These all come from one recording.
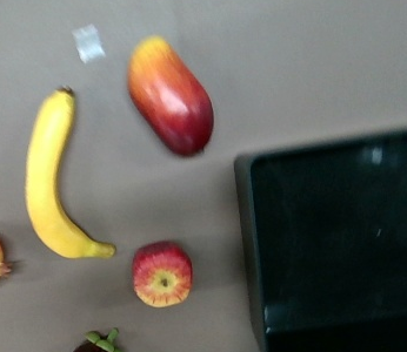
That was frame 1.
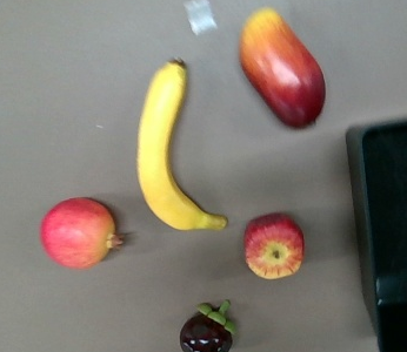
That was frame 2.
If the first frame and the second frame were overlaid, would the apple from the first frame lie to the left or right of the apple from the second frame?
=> left
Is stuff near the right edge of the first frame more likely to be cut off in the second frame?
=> yes
